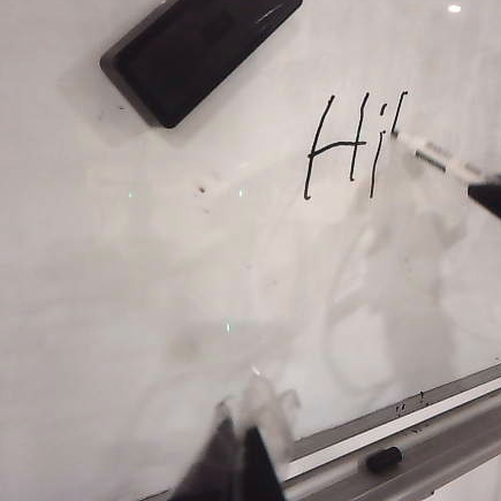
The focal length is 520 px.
(1) Would moving the gripper 50 centimeters in its pointing direction leave it still before the black eraser located at (180, 52)?
Solution: no
(2) Would moving the gripper 80 centimeters in its pointing direction leave it still before the marker located at (426, 150)?
Solution: no
(3) Would moving the gripper 10 centimeters in its pointing direction leave it still before the whiteboard located at (111, 265)?
Solution: yes
(4) How far should the hand move laterally to line up with the black eraser located at (180, 52), in centimeters? Tell me briefly.
Solution: About 5.2 centimeters to the left.
(5) need to line the fingers up with the whiteboard located at (111, 265), which way, left or right? Tell me briefly.
Solution: Easy: left.
(6) Should the hand be moved left or right to match up with the marker located at (426, 150)? Tell me briefly.
Solution: Right, I think.
(7) According to the camera on the gripper, do we move up or down to point at the black eraser located at (180, 52)? Answer in a sentence.
Solution: Go up to aim at the black eraser located at (180, 52).
